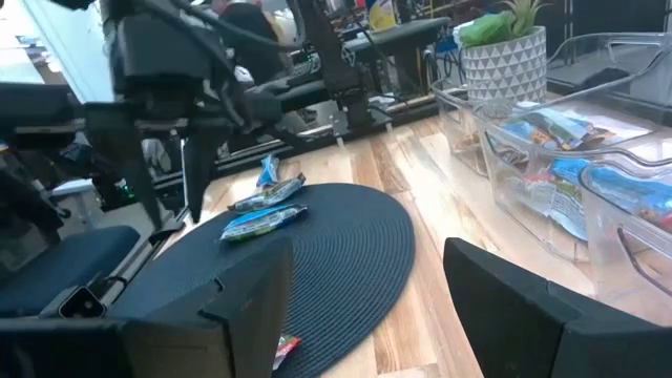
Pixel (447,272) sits 105 millimeters from the camera.
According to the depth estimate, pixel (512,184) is 345 millimeters from the camera.
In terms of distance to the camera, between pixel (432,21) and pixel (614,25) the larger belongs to pixel (614,25).
